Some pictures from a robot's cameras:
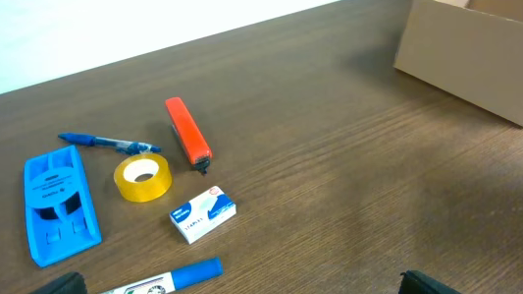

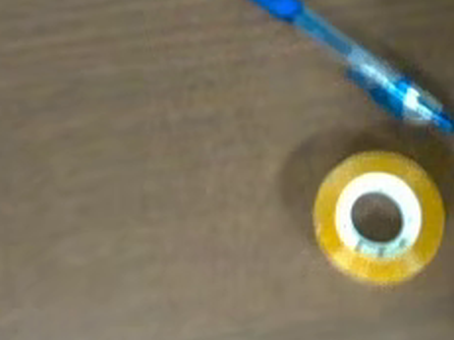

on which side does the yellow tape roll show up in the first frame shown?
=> left
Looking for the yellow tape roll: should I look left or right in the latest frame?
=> right
